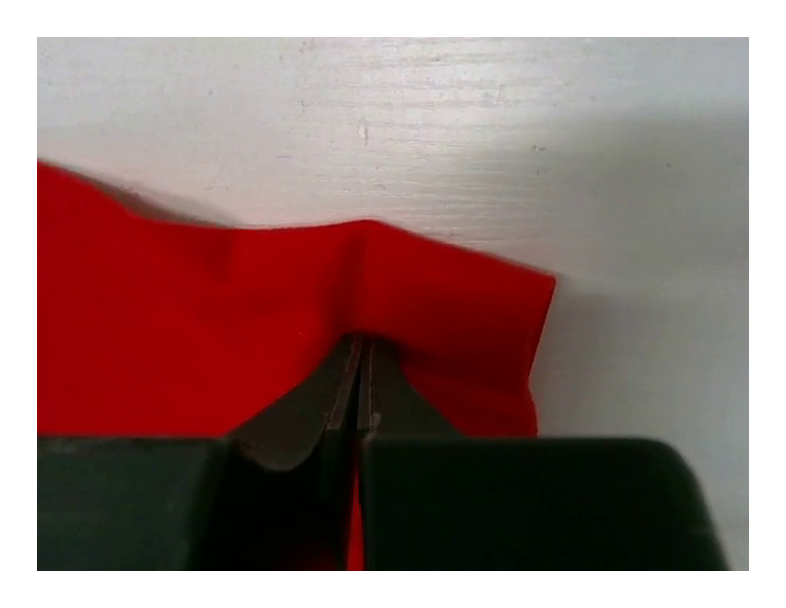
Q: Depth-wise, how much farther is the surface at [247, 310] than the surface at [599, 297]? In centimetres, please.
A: Depth difference is 2 centimeters.
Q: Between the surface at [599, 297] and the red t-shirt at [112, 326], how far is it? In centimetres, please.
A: They're about 14 centimeters apart.
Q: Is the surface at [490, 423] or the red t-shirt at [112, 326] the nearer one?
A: It looks like the surface at [490, 423] is nearer.
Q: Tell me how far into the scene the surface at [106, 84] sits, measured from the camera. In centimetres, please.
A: The surface at [106, 84] sits about 14 centimeters away.
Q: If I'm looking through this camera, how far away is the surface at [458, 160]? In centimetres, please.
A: The camera is 12 centimeters from the surface at [458, 160].
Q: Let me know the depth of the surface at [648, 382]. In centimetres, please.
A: Around 13 centimeters.
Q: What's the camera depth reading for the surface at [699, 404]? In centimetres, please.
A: 13 centimeters, roughly.
